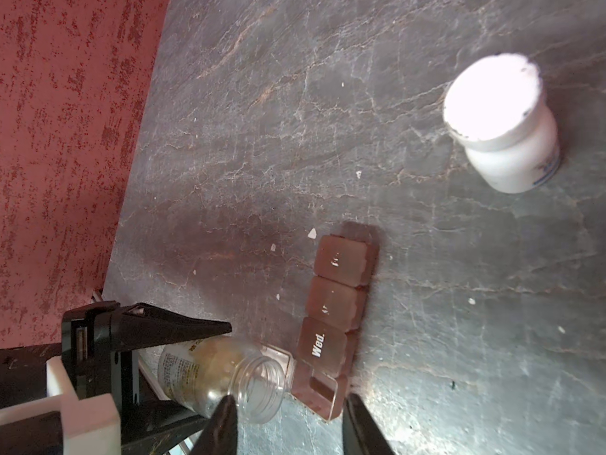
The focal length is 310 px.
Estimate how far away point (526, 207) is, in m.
0.163
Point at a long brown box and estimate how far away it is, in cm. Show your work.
Position in the image: (341, 260)
Endpoints: (312, 410), (348, 239)
Size in the image = √((348 − 312)² + (410 − 239)²) = 175 px
Actual size ≈ 11.2 cm
Distance from the camera = focal length × actual size / size in the image = 310 × 11.2 / 175 = 19.8 cm
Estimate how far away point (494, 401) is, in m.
0.161
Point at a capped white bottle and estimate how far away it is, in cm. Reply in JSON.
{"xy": [502, 127], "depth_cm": 11.2}
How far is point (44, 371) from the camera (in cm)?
19.3
